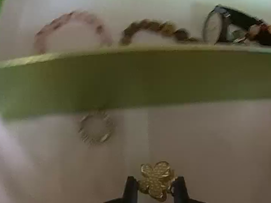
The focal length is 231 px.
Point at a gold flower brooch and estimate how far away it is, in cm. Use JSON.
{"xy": [156, 182], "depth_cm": 12.5}
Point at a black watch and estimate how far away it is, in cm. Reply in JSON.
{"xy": [225, 27], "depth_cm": 14.9}
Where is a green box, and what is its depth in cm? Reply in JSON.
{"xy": [154, 74], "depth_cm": 11.0}
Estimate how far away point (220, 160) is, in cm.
15.6
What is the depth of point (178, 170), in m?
0.15
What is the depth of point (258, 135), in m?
0.17
